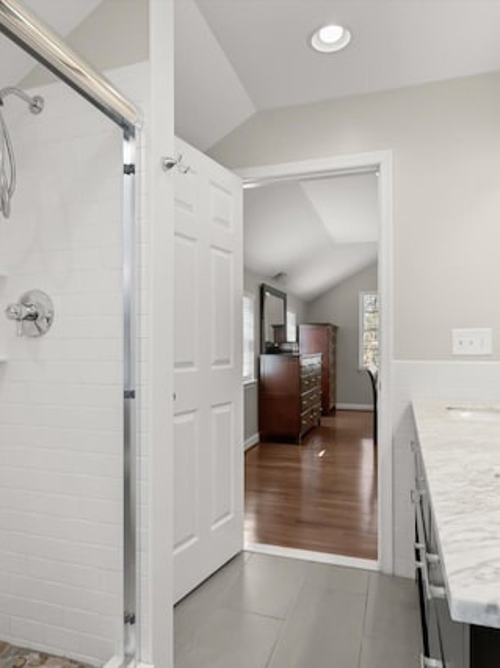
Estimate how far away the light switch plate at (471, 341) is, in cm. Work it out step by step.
Opposite edges: (451, 341), (492, 341)
True size ≈ 19.4 cm
Apparent size = 492 − 451 = 41 px
Focal length ≈ 450 px
Distance from the camera = focal length × true size / apparent size = 450 × 19.4 / 41 = 212.9 cm
